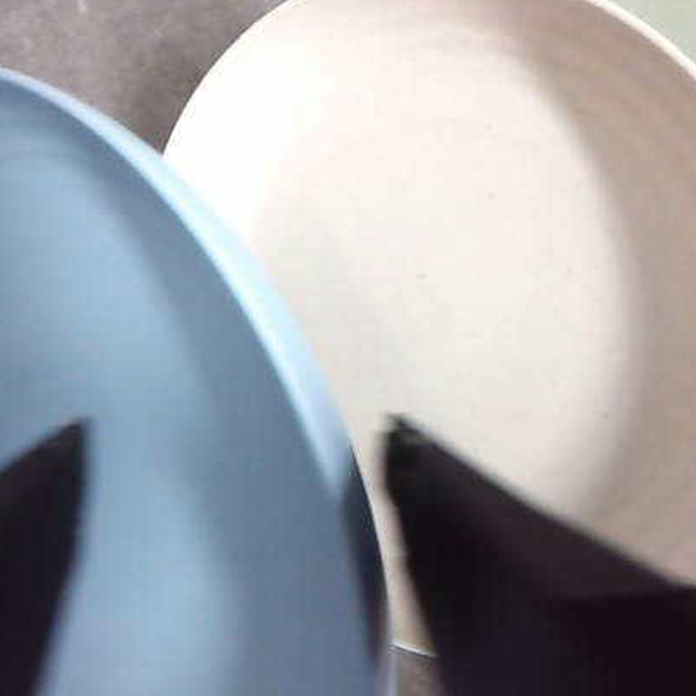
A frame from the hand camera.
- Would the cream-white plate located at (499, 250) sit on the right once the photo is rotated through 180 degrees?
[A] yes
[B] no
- B
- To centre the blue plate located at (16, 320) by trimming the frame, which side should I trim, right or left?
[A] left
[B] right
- B
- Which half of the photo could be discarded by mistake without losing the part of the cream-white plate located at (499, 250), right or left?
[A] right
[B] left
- B
